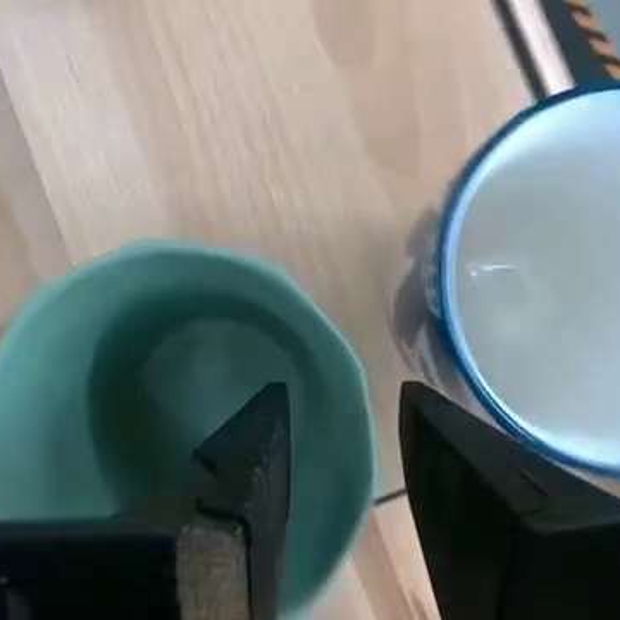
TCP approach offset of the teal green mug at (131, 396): 6 centimetres.
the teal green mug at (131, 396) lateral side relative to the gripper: Left.
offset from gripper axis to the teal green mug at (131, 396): Left by 6 centimetres, then down by 3 centimetres.
